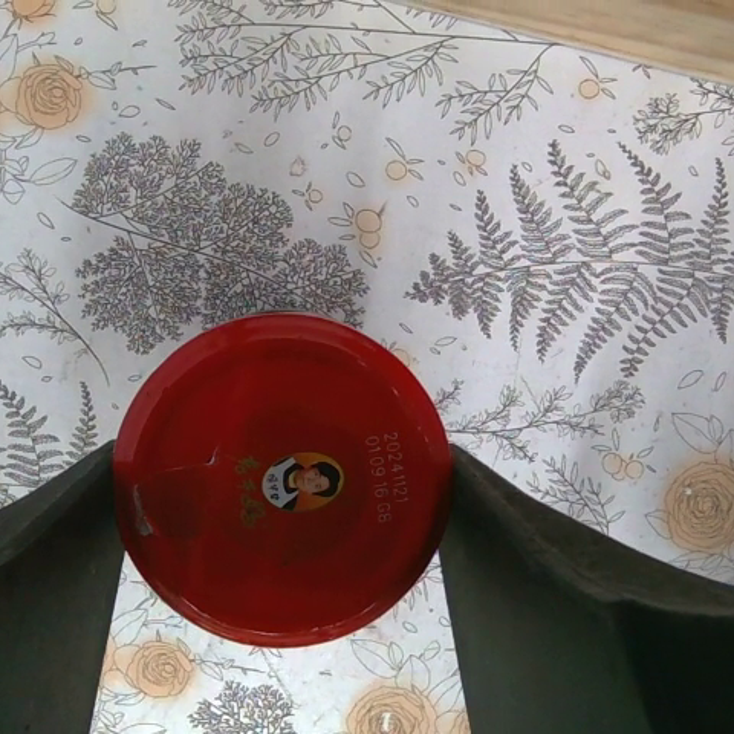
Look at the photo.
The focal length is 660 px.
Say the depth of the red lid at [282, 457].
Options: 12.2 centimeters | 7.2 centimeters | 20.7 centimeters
12.2 centimeters
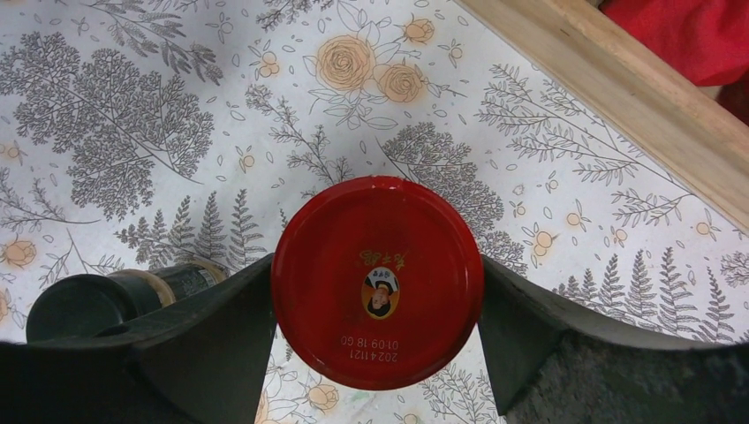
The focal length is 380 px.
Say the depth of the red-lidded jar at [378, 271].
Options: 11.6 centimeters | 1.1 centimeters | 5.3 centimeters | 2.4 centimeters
11.6 centimeters
